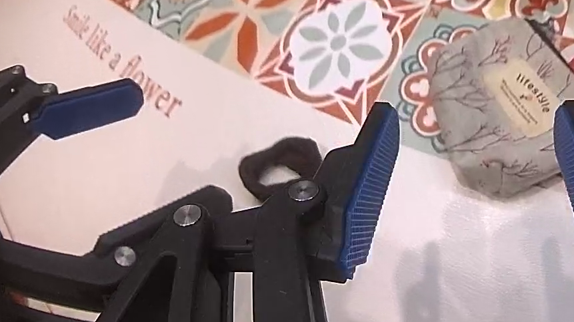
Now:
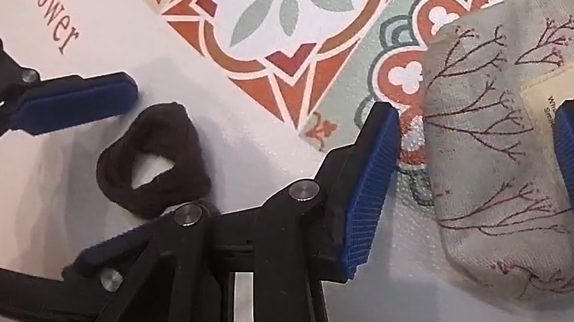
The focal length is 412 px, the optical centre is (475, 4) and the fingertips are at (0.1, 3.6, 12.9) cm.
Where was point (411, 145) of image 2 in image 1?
[429, 122]
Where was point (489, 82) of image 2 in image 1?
[461, 73]
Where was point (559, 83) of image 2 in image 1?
[506, 71]
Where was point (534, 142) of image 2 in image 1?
[496, 104]
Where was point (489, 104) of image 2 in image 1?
[464, 85]
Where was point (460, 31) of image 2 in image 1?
[442, 52]
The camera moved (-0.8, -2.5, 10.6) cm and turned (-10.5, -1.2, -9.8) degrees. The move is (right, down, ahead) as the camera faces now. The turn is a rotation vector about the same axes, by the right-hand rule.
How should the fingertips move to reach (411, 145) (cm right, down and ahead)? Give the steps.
In image 1: (429, 122)
Lens distortion: small
Corrected for the turn = (429, 122) rotated by (10.5, 1.2, 9.8) degrees = (427, 35)
Shift in y = 35 − 145 = -110 px
Pixels from centre = 35 − 4 = 31 px
Depth = (focal length × move down − pixels from centre × move ahead) / shift = (412 × (-2.5) − 31 × 10.6) / (-110) = (-1030 − 328.6) / (-110) = -1358.6 / (-110) = 12.4 cm
Right of the camera ≈ -2.0 cm
Down from the camera ≈ 4.5 cm
From the fingertips = (right, down, depth) − fingertips = (-2.0, 4.5, 12.4) − (0.1, 3.6, 12.9) = (-2.1, 0.9, -0.5) cm
Would the fingertips close on that exact spot? maybe
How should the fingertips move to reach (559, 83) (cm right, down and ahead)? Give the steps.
In image 1: (506, 71)
Lens distortion: small
Corrected for the turn = (506, 71) rotated by (10.5, 1.2, 9.8) degrees = (509, 0)
Shift in y = 0 − 83 = -83 px
Pixels from centre = 0 − 4 = -4 px
Depth = (focal length × move down − pixels from centre × move ahead) / shift = (412 × (-2.5) − (-4) × 10.6) / (-83) = (-1030 − (-42.4)) / (-83) = -987.6 / (-83) = 11.9 cm
Right of the camera = (x − centre x) × depth / focal length = (559 − 475) × 11.9 / 412 = 2.4 cm
Down from the camera = (y − centre y) × depth / focal length = (83 − 4) × 11.9 / 412 = 2.3 cm
From the fingertips = (right, down, depth) − fingertips = (2.4, 2.3, 11.9) − (0.1, 3.6, 12.9) = (2.3, -1.3, -1.0) cm
Would the fingertips close on that exact spot? maybe
